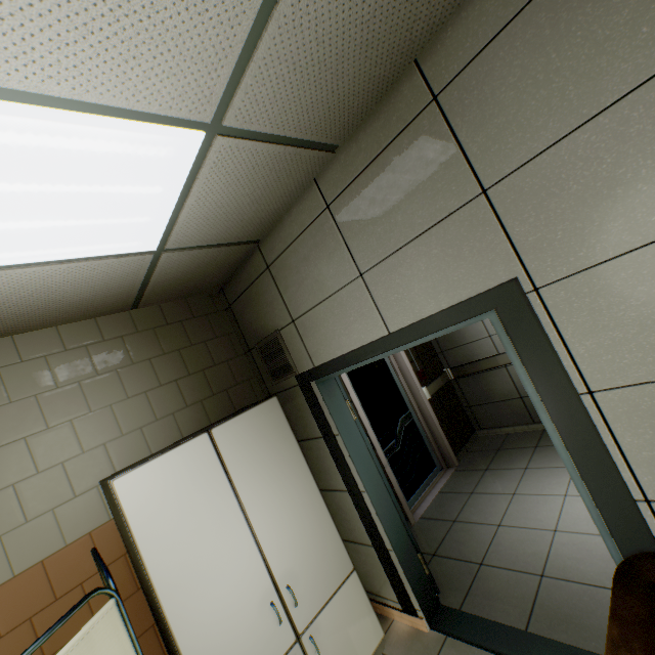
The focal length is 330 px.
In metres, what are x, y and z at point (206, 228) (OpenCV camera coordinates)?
(-0.77, -0.63, 2.08)

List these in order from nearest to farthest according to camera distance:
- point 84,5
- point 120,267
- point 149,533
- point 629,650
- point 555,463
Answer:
1. point 84,5
2. point 629,650
3. point 149,533
4. point 120,267
5. point 555,463

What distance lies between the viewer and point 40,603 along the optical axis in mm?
1951

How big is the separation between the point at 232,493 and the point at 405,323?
5.31 ft

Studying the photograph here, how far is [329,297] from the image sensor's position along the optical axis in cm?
229

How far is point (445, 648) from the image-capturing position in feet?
7.63

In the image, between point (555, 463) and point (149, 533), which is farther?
point (555, 463)

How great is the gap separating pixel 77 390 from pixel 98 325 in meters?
0.52

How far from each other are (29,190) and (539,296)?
2104mm

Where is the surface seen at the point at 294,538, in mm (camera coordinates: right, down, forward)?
(-240, 1524, 2361)

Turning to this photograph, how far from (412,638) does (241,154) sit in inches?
138

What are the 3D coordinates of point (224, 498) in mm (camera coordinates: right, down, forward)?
(-684, 1140, 2178)

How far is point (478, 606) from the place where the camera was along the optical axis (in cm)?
252

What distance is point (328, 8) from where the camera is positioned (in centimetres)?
110

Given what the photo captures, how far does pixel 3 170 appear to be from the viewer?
113 centimetres

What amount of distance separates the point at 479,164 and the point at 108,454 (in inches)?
116

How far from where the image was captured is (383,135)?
67.3 inches

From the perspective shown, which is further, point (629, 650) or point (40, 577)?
point (40, 577)

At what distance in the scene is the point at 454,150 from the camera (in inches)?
58.9

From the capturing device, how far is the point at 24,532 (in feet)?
6.59

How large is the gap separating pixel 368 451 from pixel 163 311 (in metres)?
2.20

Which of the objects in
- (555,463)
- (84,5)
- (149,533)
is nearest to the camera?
(84,5)
